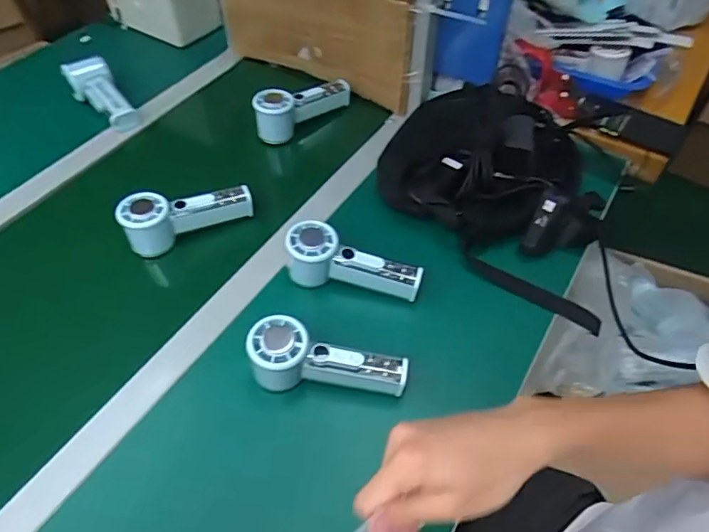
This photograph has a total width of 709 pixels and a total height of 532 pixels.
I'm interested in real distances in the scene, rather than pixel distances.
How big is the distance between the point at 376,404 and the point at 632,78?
0.638m

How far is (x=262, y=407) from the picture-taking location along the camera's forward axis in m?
0.505

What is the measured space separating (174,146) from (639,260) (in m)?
0.922

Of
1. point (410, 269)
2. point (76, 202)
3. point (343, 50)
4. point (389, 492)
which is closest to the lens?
point (389, 492)

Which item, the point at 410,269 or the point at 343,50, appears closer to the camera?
the point at 410,269

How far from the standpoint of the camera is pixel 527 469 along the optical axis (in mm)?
332

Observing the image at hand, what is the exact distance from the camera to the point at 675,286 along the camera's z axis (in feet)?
3.286

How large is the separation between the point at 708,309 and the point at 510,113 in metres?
0.599

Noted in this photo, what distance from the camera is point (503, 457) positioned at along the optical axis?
0.332 m

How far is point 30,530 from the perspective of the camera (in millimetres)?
443

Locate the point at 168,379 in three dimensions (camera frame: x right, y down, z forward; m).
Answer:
(-0.198, 0.121, 0.542)

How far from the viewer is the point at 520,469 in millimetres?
331

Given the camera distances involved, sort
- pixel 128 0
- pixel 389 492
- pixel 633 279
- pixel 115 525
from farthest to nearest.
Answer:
pixel 633 279, pixel 128 0, pixel 115 525, pixel 389 492

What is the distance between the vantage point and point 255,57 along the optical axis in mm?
886

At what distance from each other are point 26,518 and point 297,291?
1.072 ft

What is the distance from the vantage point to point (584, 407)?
36.4 centimetres

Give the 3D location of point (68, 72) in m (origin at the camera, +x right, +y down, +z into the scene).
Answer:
(-0.435, -0.294, 0.775)

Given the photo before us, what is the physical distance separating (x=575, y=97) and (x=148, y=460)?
2.419 ft

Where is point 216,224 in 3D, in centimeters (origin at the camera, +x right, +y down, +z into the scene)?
(-17.3, -5.2, 64.0)

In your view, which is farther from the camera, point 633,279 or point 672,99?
point 633,279

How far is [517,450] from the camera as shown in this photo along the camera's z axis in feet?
1.102

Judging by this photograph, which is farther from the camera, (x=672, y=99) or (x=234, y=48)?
(x=234, y=48)

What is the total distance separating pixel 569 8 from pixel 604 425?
71.2 cm
